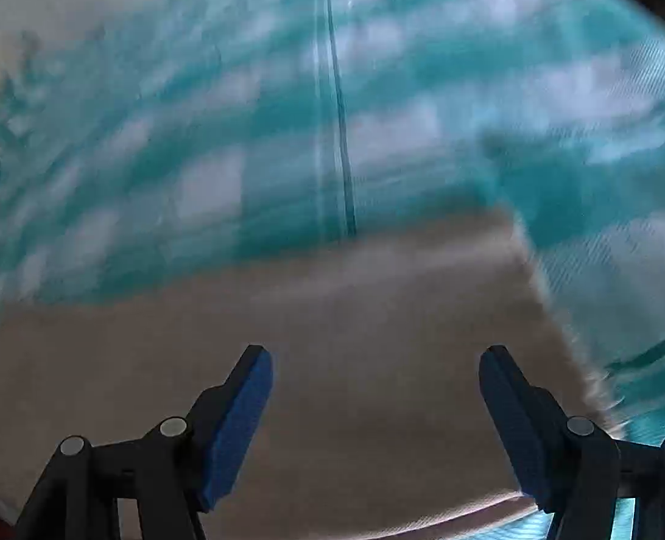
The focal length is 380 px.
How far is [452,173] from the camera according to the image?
23.3cm

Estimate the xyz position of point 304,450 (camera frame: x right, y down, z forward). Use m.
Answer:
(-0.014, 0.083, 0.160)

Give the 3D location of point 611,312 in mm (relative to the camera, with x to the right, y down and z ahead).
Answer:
(135, 22, 147)

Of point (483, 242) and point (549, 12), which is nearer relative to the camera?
point (483, 242)

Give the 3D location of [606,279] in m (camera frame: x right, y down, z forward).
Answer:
(0.141, 0.006, 0.159)

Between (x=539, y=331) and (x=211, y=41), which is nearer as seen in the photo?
(x=539, y=331)

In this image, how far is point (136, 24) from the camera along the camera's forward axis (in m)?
1.032

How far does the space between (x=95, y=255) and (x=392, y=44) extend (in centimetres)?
37.7

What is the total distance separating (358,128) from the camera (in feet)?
0.945

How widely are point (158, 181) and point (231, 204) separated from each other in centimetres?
12.4

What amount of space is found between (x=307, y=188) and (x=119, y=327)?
177mm

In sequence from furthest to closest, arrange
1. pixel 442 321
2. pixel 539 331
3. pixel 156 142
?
pixel 156 142
pixel 442 321
pixel 539 331

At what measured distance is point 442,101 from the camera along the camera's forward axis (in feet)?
0.898

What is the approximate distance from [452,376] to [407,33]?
1.170 feet

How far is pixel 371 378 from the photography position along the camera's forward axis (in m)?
0.173

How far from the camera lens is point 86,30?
5.381 feet

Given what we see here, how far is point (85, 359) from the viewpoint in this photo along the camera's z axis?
0.241 meters

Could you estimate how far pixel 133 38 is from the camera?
2.842 feet

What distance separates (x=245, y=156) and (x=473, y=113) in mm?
196

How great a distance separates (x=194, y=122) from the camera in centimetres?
39.1

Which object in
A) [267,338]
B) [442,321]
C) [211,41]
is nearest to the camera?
[442,321]

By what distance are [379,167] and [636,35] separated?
288 millimetres

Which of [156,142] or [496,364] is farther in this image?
[156,142]
